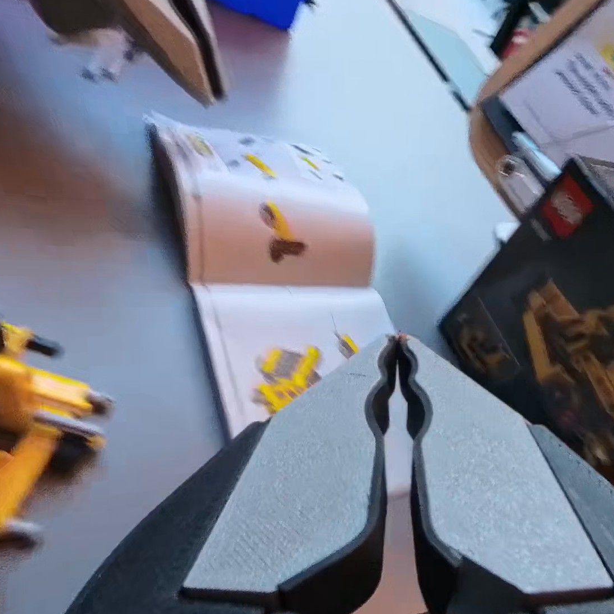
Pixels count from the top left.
### From where this photo was taken, how far away is the spot at (157, 520)? Answer in a sentence.
The spot at (157, 520) sits about 7.6cm away.

### From where this photo was taken, how far away is the spot at (573, 222)? Answer in a sentence.
The spot at (573, 222) sits about 18.8cm away.

### From where this photo was taken, how far away is the spot at (78, 368)? Answer in a sentence.
The spot at (78, 368) sits about 19.2cm away.

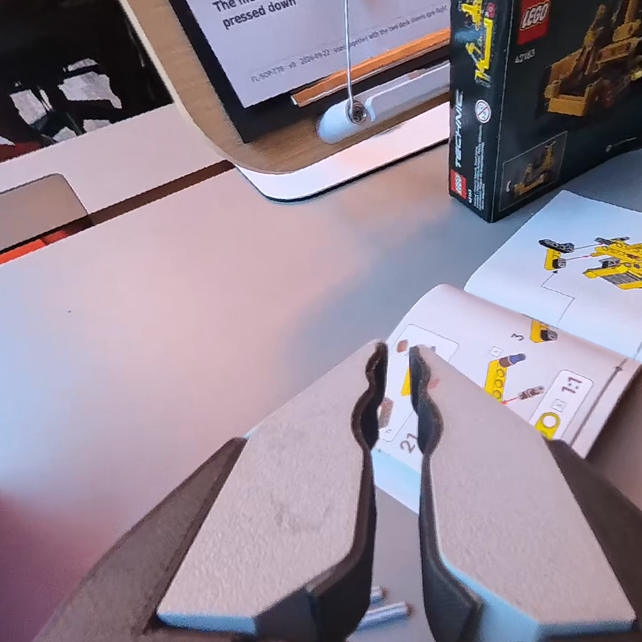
### From where this photo was taken, how far away is the spot at (203, 43)? Answer in a sentence.
The spot at (203, 43) sits about 26.6cm away.

### From where this photo was taken, how far away is the spot at (448, 335)? Answer in a sentence.
The spot at (448, 335) sits about 21.5cm away.

### From where this photo was taken, how far away is the spot at (79, 516)? Answer in a sentence.
The spot at (79, 516) sits about 21.6cm away.

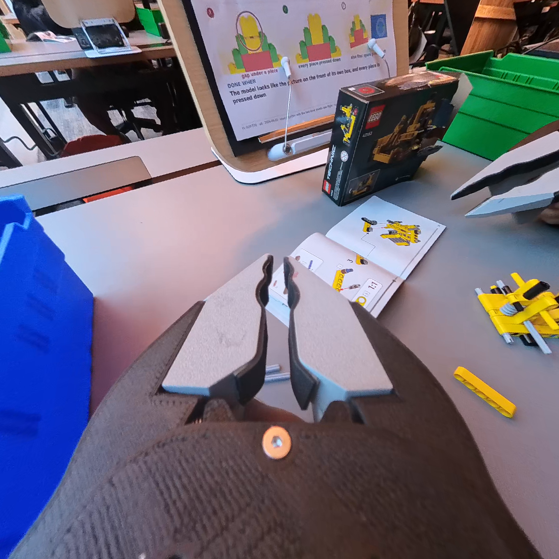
### From where this photo was taken, how far away is the spot at (557, 436)? Answer in a sentence.
The spot at (557, 436) sits about 16.0cm away.

### From where this photo was taken, how far away is the spot at (408, 143)? Answer in a sentence.
The spot at (408, 143) sits about 30.1cm away.

### From where this photo was taken, how far away is the spot at (104, 52)? Answer in a sentence.
The spot at (104, 52) sits about 104.9cm away.

